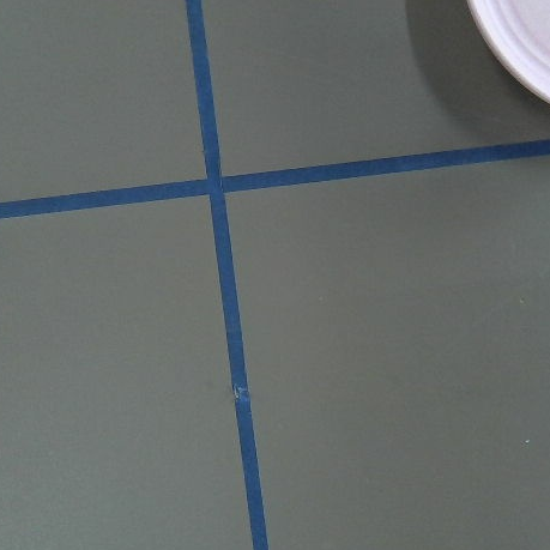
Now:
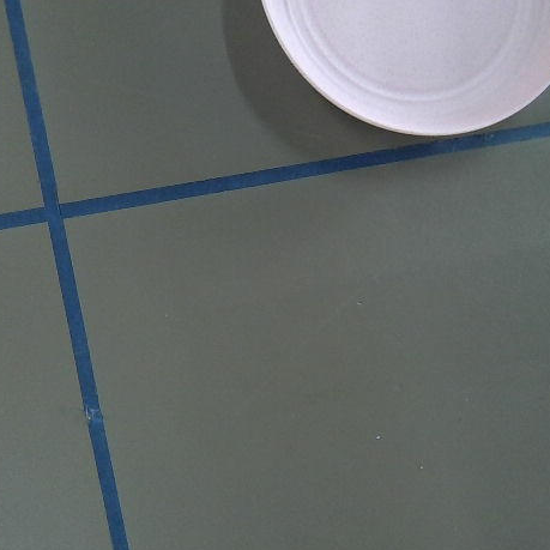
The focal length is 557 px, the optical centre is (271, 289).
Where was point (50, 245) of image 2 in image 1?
[210, 218]
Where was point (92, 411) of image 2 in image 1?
[240, 390]
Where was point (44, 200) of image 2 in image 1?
[207, 172]
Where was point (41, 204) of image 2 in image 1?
[203, 176]
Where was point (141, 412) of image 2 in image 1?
[288, 395]
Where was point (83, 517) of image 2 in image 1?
[223, 493]
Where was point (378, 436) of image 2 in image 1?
[527, 440]
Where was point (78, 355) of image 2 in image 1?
[230, 332]
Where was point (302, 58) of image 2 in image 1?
[496, 34]
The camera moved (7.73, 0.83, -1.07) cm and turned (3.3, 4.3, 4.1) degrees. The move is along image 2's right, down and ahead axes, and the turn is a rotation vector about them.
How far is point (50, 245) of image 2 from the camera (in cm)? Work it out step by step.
Match in image 1: (210, 218)
Lens distortion: small
Corrected for the turn = (210, 218) rotated by (-3.3, -4.3, -4.1) degrees = (164, 256)
Shift in x = 164 - 50 = 114 px
Pixels from centre = 164 - 271 = -107 px
Depth = (focal length * move right - pixels from centre * move ahead) / shift = (557 * 7.73 - (-107) * (-1.07)) / 114 = (4305.61 - 114.49) / 114 = 4191.12 / 114 = 36.8 cm
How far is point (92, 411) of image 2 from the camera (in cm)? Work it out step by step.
Match in image 1: (240, 390)
Lens distortion: small
Corrected for the turn = (240, 390) rotated by (-3.3, -4.3, -4.1) degrees = (206, 428)
Shift in x = 206 - 92 = 114 px
Pixels from centre = 206 - 271 = -65 px
Depth = (focal length * move right - pixels from centre * move ahead) / shift = (557 * 7.73 - (-65) * (-1.07)) / 114 = (4305.61 - 69.55) / 114 = 4236.06 / 114 = 37.2 cm
